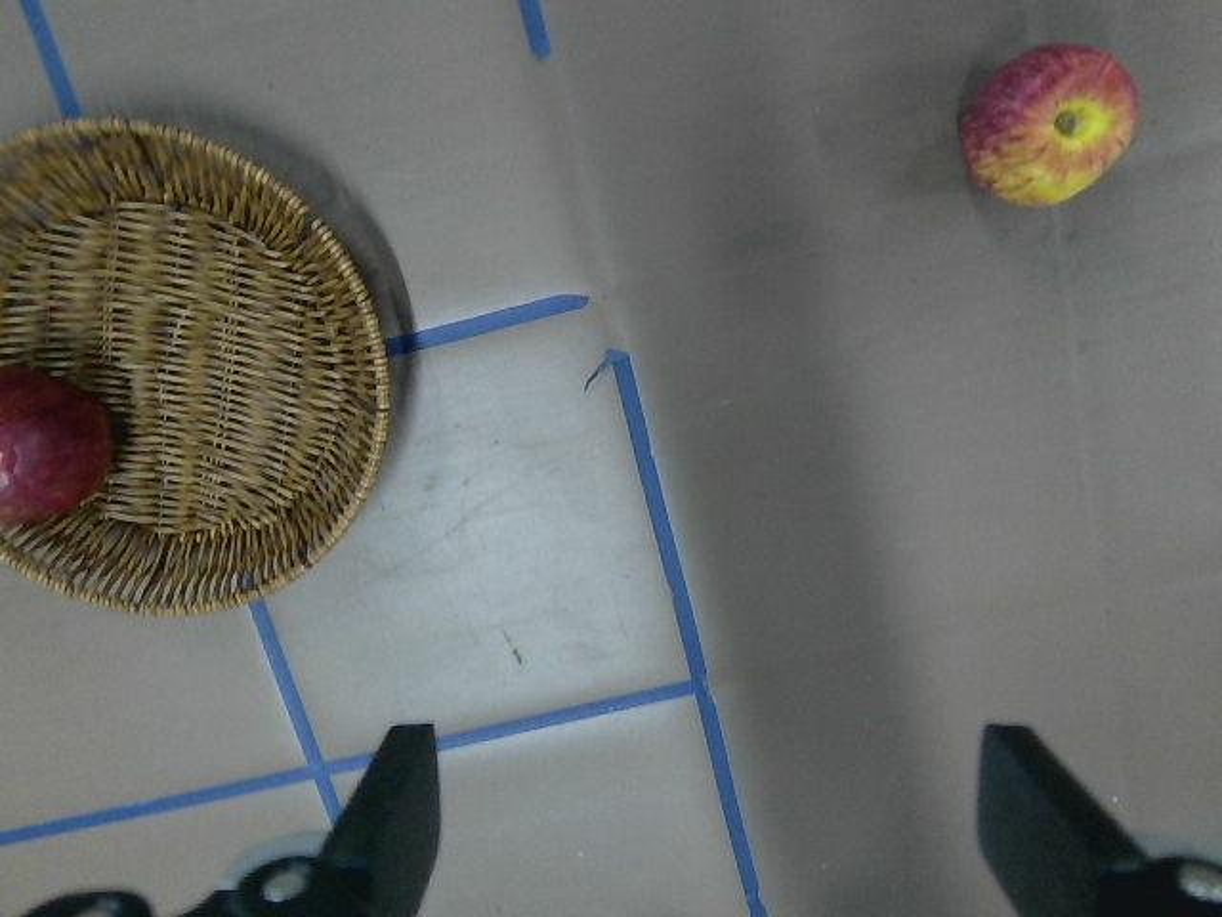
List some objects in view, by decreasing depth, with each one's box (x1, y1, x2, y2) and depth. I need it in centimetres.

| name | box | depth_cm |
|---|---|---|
| wicker basket | [0, 120, 390, 615] | 46.2 |
| red apple | [0, 365, 113, 523] | 41.8 |
| red apple | [959, 44, 1138, 206] | 38.7 |

